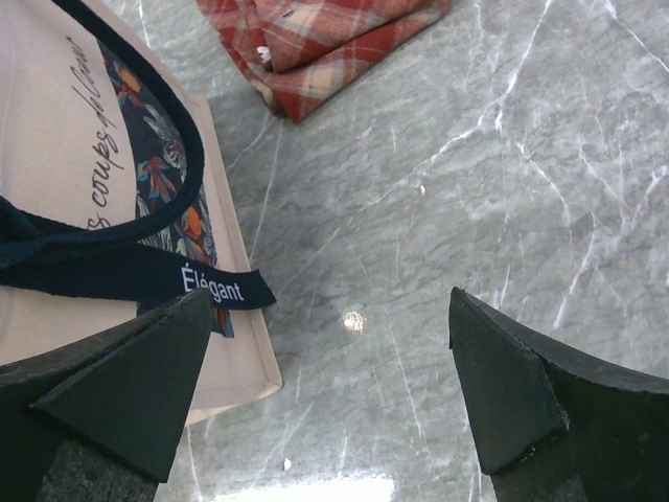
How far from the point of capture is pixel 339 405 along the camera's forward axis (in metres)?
0.344

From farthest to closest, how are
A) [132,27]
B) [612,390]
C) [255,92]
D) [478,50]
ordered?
[132,27] → [255,92] → [478,50] → [612,390]

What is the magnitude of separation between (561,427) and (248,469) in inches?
13.49

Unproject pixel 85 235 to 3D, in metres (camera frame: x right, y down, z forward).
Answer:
(-0.125, -0.006, 0.198)

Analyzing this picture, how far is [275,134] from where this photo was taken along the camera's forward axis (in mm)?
437

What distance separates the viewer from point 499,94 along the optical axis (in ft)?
1.233

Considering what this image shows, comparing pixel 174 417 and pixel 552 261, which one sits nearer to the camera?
pixel 174 417

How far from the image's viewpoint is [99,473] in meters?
0.083

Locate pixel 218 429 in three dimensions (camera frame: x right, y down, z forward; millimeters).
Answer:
(-111, 163, 369)

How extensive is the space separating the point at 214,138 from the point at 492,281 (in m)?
0.326

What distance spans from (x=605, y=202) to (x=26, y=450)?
37.5cm

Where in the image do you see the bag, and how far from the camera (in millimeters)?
(63,157), 222 millimeters

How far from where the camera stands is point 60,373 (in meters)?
0.073

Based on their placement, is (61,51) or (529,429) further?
(61,51)

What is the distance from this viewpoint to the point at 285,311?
38.0cm

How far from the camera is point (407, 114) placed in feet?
1.305

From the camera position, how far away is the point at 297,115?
16.39 inches

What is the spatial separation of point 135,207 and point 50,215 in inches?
2.51
